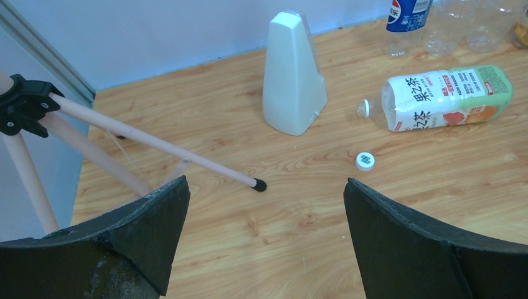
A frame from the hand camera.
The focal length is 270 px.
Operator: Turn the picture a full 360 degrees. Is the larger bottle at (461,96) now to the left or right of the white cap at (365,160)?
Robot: right
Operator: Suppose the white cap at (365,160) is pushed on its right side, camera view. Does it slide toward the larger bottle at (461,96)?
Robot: no
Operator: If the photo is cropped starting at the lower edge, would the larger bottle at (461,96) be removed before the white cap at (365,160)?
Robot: no
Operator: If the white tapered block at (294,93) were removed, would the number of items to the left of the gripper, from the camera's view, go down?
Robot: no
